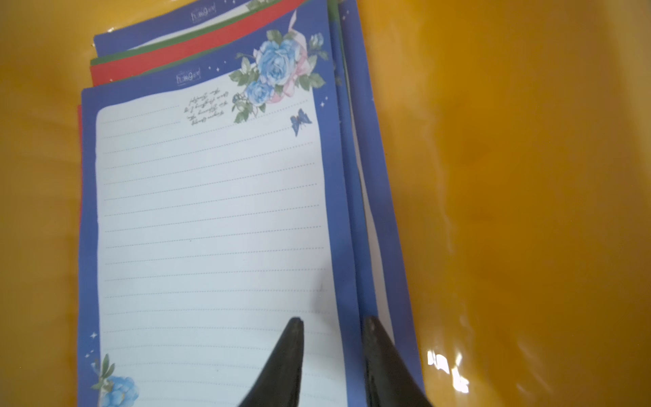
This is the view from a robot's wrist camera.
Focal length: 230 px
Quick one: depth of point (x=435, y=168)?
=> Point (x=435, y=168) sits about 10.2 cm away.
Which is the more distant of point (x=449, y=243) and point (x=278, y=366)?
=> That's point (x=449, y=243).
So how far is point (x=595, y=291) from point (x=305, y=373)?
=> I'd say 11.9 cm.
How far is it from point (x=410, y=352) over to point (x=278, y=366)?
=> Estimated: 6.1 cm.
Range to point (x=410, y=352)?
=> The depth is 9.8 cm.
